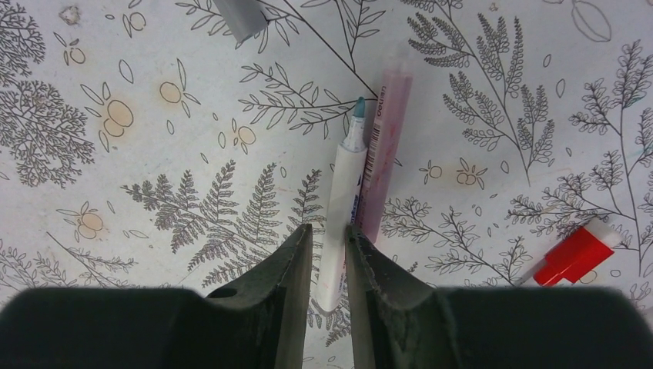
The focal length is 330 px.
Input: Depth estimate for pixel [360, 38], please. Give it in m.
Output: 0.123 meters
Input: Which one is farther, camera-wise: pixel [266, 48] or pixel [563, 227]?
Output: pixel [563, 227]
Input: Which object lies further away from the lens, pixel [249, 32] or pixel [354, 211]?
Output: pixel [354, 211]
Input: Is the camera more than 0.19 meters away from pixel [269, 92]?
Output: nope
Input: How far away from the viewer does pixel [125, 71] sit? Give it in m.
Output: 0.128 meters
